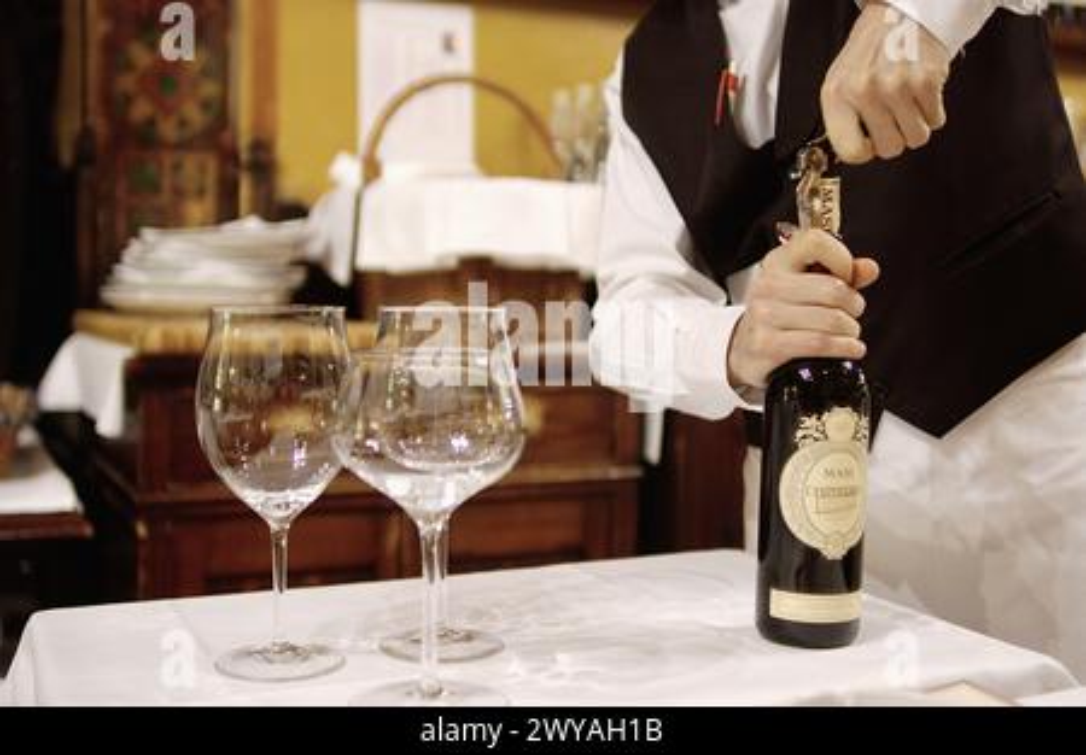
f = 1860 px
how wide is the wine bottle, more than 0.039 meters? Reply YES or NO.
YES.
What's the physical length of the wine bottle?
The maximum extent of the wine bottle is roughly 0.34 meters.
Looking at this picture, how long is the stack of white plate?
Taking its longest dimension, the stack of white plate measures about 0.25 meters.
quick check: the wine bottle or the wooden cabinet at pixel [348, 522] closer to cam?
From the camera's viewpoint, the closer of the wine bottle and the wooden cabinet at pixel [348, 522] is the wine bottle.
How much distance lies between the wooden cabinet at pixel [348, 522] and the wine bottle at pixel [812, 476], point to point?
A straight line from the wooden cabinet at pixel [348, 522] to the wine bottle at pixel [812, 476] would be 1.05 meters long.
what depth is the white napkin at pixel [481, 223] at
The photo places the white napkin at pixel [481, 223] at a depth of 2.26 meters.
